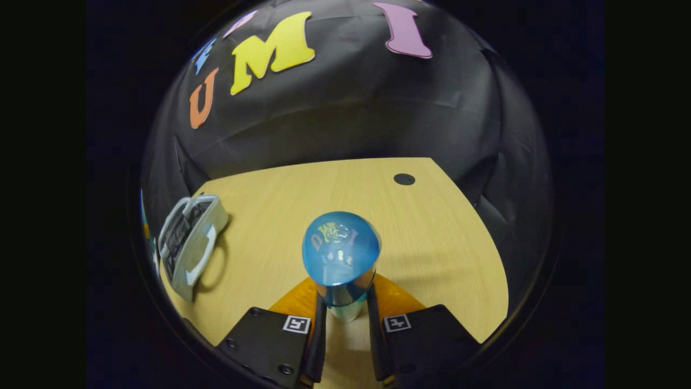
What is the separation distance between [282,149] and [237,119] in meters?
0.25

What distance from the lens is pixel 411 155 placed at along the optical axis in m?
0.61

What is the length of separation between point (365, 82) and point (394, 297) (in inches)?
24.64

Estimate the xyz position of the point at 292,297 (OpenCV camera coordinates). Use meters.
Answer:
(-0.033, 0.064, 0.099)

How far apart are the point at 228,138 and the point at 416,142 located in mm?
746

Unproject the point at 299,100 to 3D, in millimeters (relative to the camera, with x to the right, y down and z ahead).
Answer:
(-146, -425, 479)

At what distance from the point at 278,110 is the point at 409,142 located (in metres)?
0.49

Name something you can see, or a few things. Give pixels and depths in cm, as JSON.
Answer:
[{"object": "blue-capped bottle", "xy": [341, 259], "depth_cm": 6.9}]

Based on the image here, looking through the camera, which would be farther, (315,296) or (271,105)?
(271,105)

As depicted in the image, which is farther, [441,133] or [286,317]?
[441,133]

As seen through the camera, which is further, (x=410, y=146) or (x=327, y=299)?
(x=410, y=146)

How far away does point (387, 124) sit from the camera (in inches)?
20.95

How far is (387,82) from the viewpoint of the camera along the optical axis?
0.42 m

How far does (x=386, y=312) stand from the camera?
83mm

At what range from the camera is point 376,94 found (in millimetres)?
456

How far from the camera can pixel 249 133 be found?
0.57m

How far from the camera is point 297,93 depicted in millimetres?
460

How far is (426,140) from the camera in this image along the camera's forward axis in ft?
1.82
